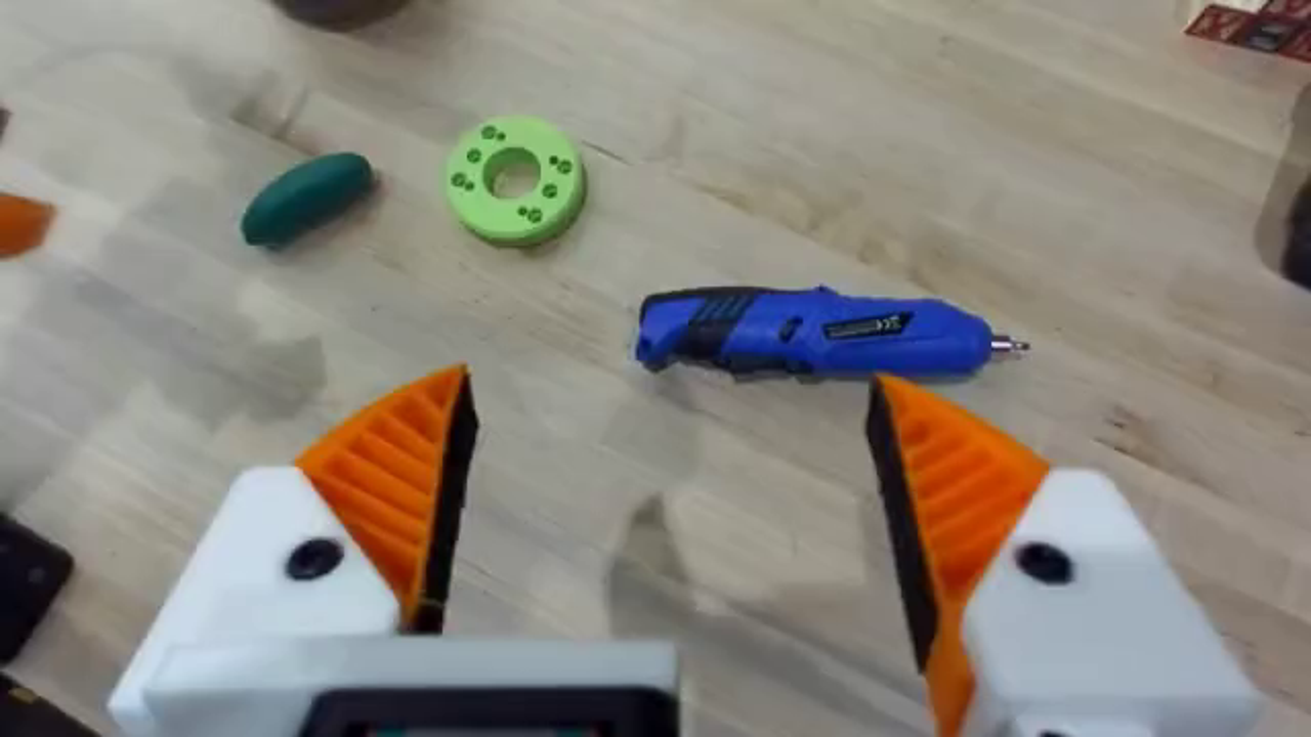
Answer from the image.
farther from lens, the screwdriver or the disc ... the disc
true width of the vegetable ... 3.8 cm
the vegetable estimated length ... 9.2 cm
